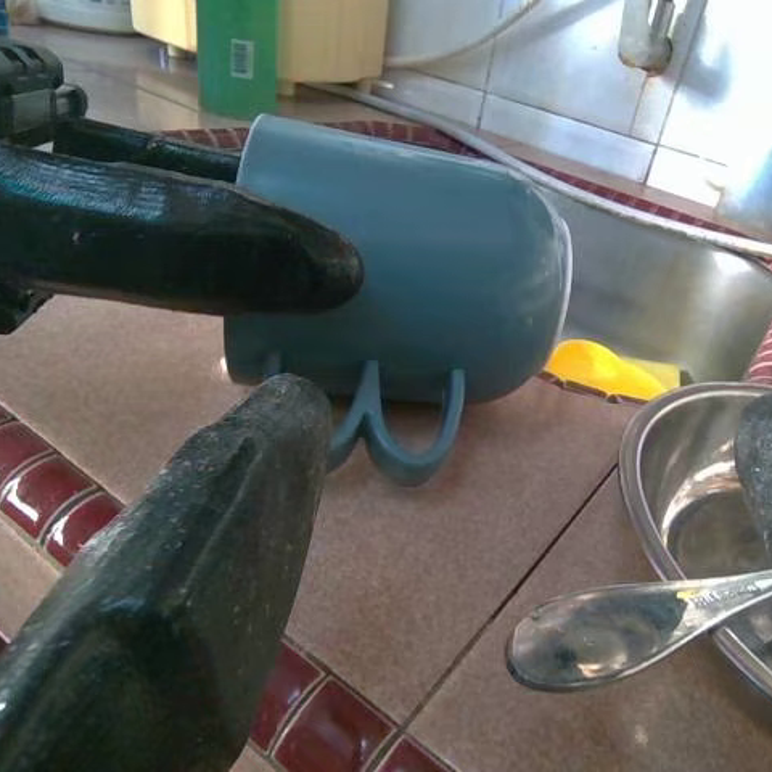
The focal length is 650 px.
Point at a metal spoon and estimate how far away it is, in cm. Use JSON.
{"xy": [626, 624], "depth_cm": 10.8}
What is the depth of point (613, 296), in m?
0.572
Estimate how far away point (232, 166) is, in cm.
17.5
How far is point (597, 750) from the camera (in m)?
0.127
